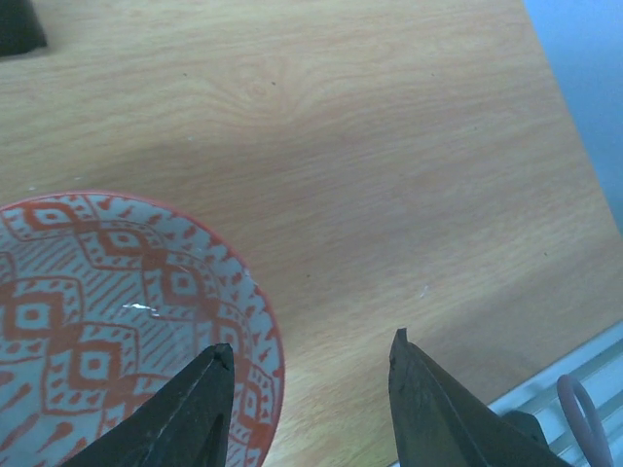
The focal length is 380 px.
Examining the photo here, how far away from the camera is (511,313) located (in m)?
0.253

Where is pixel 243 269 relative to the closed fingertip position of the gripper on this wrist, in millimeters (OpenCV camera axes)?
(-22, -21, 33)

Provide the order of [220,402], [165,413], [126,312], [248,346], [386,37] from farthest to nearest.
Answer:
1. [386,37]
2. [126,312]
3. [248,346]
4. [220,402]
5. [165,413]

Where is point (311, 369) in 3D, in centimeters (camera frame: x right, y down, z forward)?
(0.1, 7.4, 20.3)

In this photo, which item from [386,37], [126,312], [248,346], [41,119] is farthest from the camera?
[386,37]

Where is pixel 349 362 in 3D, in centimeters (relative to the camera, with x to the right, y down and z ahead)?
(2.3, 7.3, 21.1)

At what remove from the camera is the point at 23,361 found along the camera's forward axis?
15.0 cm

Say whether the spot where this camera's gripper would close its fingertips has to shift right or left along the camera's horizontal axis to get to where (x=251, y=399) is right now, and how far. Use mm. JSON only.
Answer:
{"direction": "left", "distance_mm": 21}

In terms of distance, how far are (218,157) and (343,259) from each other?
9.0 centimetres

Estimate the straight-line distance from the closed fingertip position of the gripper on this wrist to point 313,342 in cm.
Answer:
11.4

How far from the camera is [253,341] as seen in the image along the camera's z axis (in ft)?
0.455

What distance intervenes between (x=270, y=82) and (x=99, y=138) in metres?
0.100

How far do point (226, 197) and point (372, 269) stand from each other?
0.306 feet

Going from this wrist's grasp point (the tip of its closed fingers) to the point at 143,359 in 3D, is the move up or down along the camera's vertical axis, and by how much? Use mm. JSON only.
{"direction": "down", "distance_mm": 23}

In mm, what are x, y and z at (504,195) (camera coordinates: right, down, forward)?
(139, -25, 271)

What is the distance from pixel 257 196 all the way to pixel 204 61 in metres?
0.084

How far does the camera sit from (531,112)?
297 millimetres

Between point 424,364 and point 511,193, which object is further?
point 511,193

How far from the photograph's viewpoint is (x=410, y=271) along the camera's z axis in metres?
0.234

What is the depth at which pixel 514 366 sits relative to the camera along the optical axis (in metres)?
0.245

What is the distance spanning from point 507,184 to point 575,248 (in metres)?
0.074

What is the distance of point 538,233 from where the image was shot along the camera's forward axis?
274mm

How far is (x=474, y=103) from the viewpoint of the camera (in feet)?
0.916

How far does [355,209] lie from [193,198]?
3.68 inches

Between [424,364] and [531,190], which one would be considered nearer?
[424,364]

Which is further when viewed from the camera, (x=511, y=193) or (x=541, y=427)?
(x=511, y=193)

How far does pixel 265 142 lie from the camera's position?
22.0 cm
